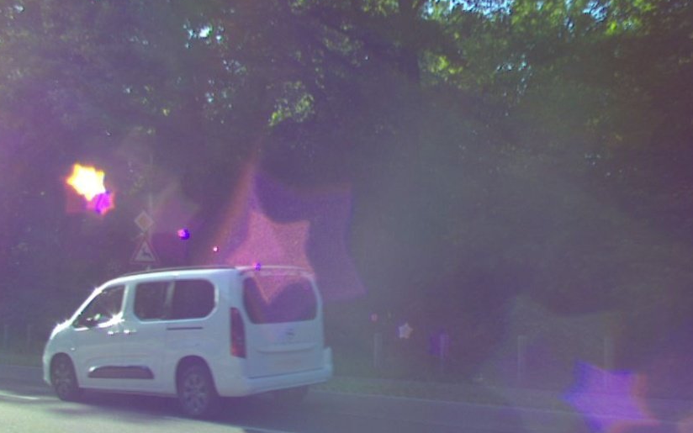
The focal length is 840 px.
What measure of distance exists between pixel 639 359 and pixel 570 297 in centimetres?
191

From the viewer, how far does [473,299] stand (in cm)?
1831

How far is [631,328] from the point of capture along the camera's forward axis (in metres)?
15.6

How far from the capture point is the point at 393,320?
386 inches

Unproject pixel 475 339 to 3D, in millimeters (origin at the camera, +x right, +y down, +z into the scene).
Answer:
(2562, 2379, 16566)

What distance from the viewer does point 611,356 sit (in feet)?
45.9

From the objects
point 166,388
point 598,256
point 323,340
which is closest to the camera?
point 323,340

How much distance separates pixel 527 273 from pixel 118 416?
9824 mm

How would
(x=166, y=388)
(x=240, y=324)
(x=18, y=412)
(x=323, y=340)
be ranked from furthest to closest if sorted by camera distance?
1. (x=18, y=412)
2. (x=166, y=388)
3. (x=240, y=324)
4. (x=323, y=340)

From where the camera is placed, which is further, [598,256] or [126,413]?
[598,256]

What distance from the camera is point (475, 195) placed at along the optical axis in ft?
88.2

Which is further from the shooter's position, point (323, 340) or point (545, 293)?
point (545, 293)

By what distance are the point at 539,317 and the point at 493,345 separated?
5.63 ft

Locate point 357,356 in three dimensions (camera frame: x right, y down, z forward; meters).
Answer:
(0.12, 1.50, 9.16)

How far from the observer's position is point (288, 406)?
29.4 ft

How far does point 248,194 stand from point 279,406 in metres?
27.4

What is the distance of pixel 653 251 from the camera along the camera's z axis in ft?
51.0

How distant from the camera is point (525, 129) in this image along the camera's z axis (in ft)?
141

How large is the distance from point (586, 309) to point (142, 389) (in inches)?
500

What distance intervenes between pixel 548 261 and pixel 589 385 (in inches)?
103

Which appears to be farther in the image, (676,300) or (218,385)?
(676,300)

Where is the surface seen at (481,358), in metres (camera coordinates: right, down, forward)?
(2.87, 2.94, 17.67)

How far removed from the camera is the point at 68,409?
11166 mm
